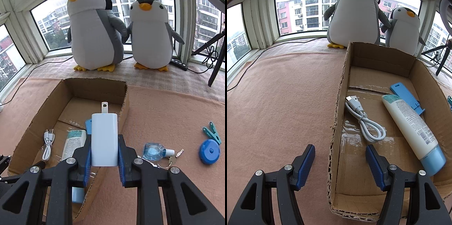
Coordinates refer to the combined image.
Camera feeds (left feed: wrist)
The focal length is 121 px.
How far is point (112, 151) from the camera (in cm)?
9.4
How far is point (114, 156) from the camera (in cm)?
9.2
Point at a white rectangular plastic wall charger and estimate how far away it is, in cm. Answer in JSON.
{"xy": [104, 139], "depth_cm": 9.8}
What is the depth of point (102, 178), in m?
0.172
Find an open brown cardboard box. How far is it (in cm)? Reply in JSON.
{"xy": [124, 106], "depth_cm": 19.7}
